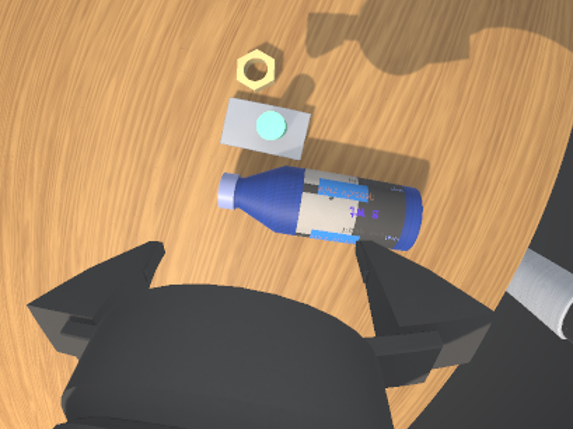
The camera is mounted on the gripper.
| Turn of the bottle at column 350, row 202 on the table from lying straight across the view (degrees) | 8° |
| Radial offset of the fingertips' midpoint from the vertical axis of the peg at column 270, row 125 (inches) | 2.0 inches |
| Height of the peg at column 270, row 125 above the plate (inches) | 1.8 inches |
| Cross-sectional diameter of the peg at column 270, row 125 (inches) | 0.8 inches |
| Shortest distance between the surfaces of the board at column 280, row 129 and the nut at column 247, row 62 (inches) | 0.4 inches |
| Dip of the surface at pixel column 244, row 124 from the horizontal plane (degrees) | 0° |
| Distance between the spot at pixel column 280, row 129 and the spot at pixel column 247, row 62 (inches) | 3.2 inches |
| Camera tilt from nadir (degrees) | 14° |
